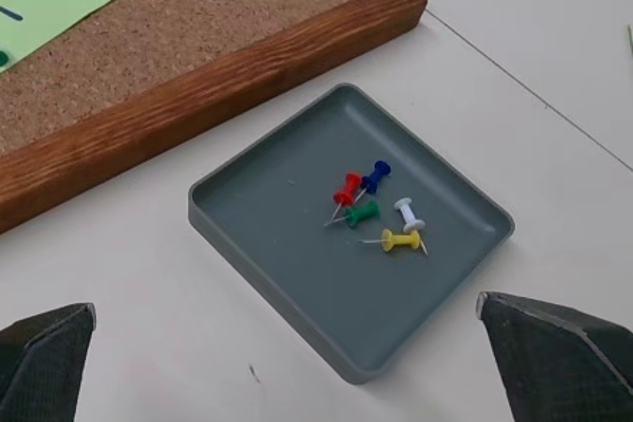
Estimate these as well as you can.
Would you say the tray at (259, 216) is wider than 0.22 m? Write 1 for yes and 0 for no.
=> 0
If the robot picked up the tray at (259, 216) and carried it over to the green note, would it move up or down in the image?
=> up
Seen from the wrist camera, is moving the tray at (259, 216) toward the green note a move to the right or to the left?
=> left
